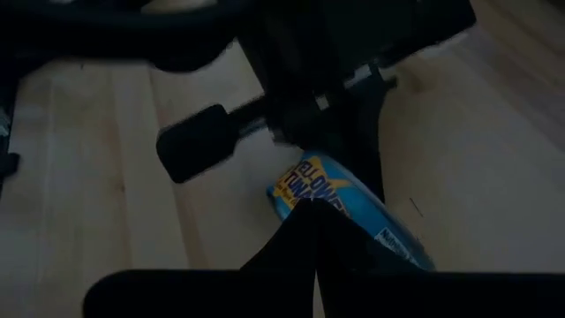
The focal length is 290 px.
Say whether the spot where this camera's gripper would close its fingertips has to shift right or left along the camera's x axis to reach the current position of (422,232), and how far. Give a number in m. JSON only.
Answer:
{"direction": "right", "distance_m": 0.072}

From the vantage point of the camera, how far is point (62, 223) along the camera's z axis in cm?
25.8

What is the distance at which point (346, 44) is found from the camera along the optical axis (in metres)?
0.111

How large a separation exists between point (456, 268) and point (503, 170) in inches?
2.65

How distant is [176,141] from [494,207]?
0.589 ft

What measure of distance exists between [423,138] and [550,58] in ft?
0.331

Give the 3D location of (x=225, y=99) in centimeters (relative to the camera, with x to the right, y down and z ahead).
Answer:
(-5.4, -5.7, 26.6)

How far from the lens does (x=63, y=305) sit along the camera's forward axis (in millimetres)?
220

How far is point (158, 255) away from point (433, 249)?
18.9 cm

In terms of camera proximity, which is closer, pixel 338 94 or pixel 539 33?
pixel 338 94

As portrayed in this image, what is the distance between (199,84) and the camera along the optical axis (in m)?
0.285

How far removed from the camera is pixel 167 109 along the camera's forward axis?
283mm

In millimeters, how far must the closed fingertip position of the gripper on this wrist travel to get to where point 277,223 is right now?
94

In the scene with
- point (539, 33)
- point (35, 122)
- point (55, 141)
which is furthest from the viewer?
point (35, 122)

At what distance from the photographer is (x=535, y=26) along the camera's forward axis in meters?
0.206

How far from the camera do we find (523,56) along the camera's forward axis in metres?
0.199

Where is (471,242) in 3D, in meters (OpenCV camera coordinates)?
(0.106, 0.046, 0.160)

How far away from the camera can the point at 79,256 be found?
0.236m

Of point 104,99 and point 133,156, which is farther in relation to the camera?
point 104,99

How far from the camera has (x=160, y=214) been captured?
0.756 feet

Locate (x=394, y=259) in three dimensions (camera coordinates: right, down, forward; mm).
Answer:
(24, 21, 61)

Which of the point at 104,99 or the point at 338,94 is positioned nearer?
the point at 338,94

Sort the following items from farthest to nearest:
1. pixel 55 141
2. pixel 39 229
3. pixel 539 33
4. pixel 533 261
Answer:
pixel 55 141 → pixel 39 229 → pixel 539 33 → pixel 533 261

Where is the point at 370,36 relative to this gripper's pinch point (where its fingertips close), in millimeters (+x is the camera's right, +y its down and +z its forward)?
(24, -68, 4)

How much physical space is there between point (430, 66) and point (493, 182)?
9.8cm

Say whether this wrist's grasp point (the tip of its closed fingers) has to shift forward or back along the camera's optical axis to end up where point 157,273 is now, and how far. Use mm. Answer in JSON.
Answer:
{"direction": "back", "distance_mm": 75}

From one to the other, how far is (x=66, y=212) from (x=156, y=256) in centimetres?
11.7
